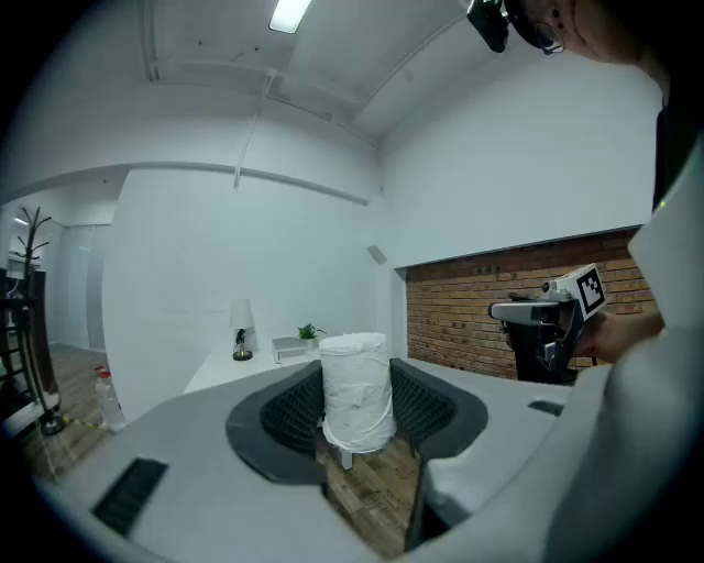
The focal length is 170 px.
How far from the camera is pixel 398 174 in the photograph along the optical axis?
5.008ft

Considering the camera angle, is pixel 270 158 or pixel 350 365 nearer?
pixel 350 365

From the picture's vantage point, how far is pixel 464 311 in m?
1.141

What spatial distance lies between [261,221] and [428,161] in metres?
1.521

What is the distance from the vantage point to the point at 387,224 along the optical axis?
1609mm

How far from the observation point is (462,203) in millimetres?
1031

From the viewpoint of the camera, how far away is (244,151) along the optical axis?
0.993m

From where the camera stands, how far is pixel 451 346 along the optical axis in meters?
1.205

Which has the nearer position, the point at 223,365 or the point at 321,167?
the point at 223,365

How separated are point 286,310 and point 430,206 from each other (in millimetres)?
1439

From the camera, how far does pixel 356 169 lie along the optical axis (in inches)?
62.05

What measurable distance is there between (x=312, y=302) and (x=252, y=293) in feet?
1.542

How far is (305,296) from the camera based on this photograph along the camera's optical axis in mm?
1290

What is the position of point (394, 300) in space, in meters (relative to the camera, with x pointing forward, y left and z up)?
(1.583, -0.396, -0.195)

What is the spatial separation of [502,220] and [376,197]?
3.830ft

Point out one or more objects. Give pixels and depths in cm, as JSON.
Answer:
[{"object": "small white wrapped roll", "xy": [356, 387], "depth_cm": 8.0}]

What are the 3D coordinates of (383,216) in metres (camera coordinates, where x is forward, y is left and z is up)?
(1.592, -0.298, 0.652)
